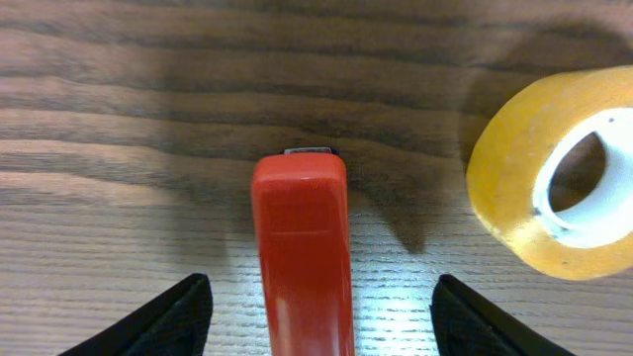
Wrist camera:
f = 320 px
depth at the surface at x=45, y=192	4 inches
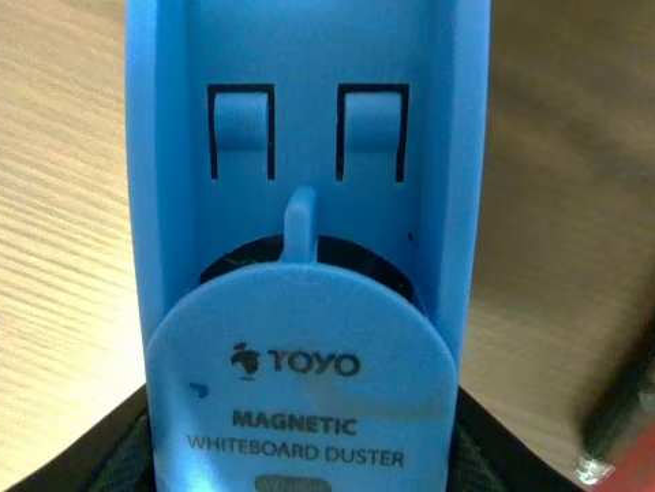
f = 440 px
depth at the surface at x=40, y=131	5 inches
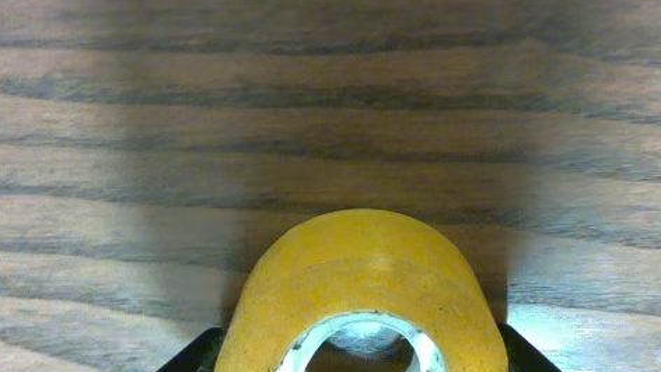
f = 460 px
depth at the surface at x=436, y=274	3 inches
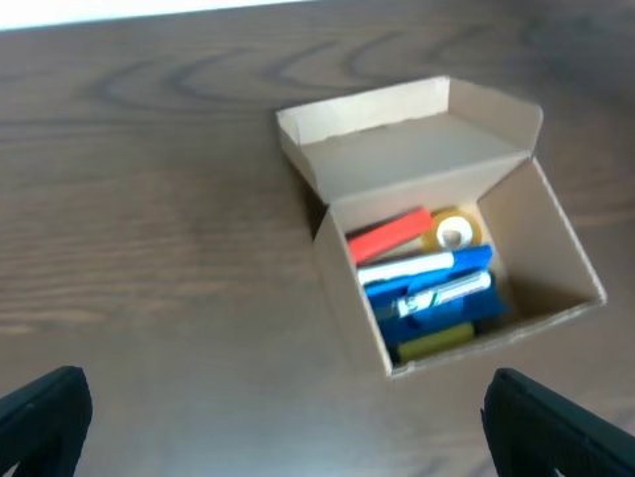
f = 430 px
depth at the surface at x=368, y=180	14 inches
